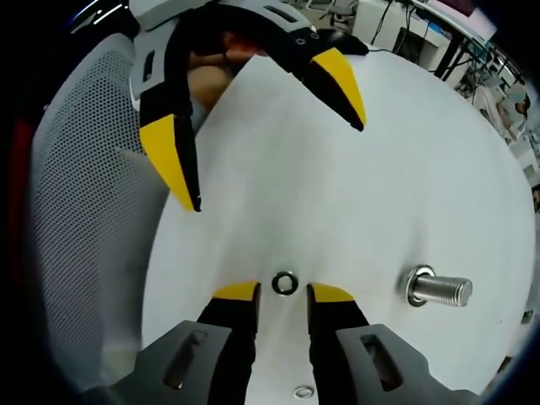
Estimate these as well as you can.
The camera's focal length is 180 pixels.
Question: Guess how far the spot at pixel (270, 307) is from the lens. Give it in centimetres. Just the number.
Answer: 12.1

Question: What is the distance between the camera and the spot at pixel (351, 148)? Give it in centimetres. Just the number.
Answer: 14.8

Question: The spot at pixel (271, 164) or the spot at pixel (251, 97): which one is farther away from the camera?
Answer: spot at pixel (251, 97)

Question: How much distance separates the camera from the spot at pixel (406, 255)? Give it in centimetres. Just the number.
Answer: 12.1

Question: Which lies at the greater depth: the spot at pixel (354, 152) or the spot at pixel (407, 281)?
Answer: spot at pixel (354, 152)

Question: How far apart, point to point, are the spot at pixel (351, 148) and the spot at pixel (271, 164)? Give it in centimetres. Just the number.
Answer: 7.5

Question: Next, the distance between the spot at pixel (406, 255) and the spot at pixel (270, 307). Give it in centimetres. Just the number.
Answer: 12.1

